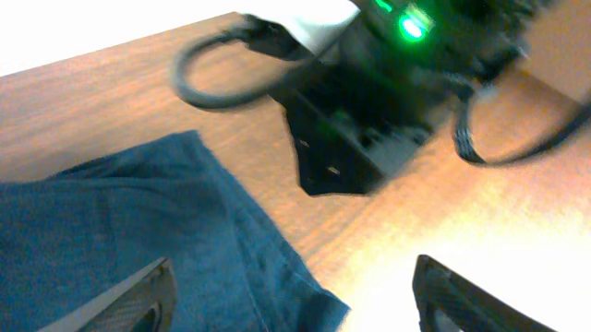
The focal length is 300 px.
The side-to-side move that centers the gripper on the large dark navy-blue fabric garment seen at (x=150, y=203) is 13.7 cm to the left.
For the fingertips to be even with the large dark navy-blue fabric garment, the arm must advance 16.7 cm.
